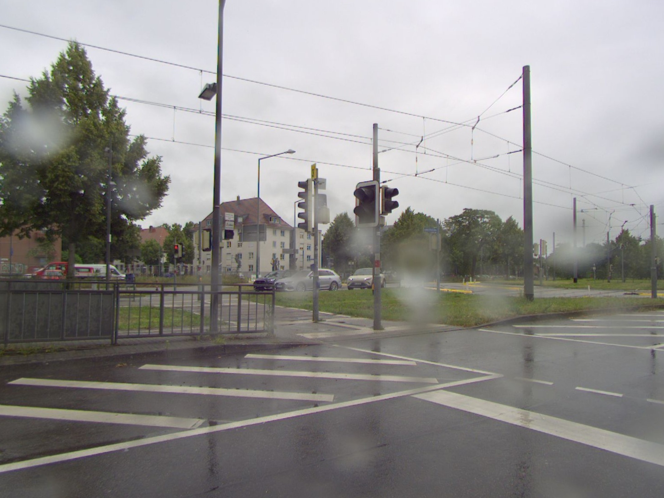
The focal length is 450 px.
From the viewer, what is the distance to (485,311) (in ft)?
37.8

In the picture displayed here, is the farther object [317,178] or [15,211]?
[15,211]

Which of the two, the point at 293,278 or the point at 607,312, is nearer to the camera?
the point at 607,312

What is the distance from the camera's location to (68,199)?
89.1ft

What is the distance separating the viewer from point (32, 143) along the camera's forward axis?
2504 cm

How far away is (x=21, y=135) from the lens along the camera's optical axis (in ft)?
80.1

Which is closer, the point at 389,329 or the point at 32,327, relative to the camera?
the point at 32,327

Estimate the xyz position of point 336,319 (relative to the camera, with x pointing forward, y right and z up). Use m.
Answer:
(11.48, 0.10, -1.72)

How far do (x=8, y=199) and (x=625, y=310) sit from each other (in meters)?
29.9

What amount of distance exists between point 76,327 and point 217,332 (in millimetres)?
2183

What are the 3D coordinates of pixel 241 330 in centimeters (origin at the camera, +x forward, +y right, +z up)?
(837, -171, -147)

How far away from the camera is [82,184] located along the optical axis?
86.5 ft

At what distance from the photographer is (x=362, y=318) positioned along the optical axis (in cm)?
1166

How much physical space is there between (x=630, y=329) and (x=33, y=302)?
11.3 m

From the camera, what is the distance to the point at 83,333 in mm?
6599

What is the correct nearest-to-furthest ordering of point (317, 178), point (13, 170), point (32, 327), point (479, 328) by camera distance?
point (32, 327) → point (479, 328) → point (317, 178) → point (13, 170)

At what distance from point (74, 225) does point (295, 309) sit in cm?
2026

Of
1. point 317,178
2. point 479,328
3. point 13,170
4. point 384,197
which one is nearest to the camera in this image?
point 384,197

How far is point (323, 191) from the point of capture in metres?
12.8

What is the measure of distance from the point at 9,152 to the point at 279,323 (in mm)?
23347

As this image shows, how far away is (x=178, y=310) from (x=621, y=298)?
14.2 metres

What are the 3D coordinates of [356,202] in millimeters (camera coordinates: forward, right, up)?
(10018, 521, 977)

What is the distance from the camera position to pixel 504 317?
11480 millimetres
